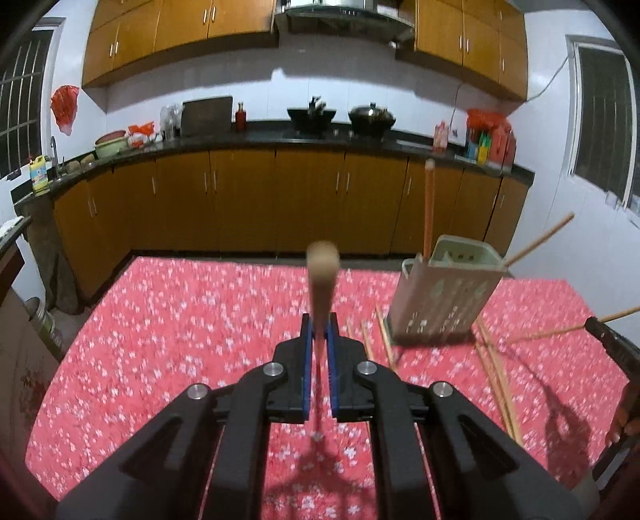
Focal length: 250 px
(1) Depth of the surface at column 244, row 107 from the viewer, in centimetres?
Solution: 152.7 centimetres
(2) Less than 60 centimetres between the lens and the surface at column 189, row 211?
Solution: No
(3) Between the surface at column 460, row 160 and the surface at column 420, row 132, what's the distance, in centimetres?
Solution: 55.2 centimetres
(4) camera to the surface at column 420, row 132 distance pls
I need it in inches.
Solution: 66.8 inches
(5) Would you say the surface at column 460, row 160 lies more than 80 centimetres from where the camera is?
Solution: Yes
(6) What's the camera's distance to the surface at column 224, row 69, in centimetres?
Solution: 133.6 centimetres
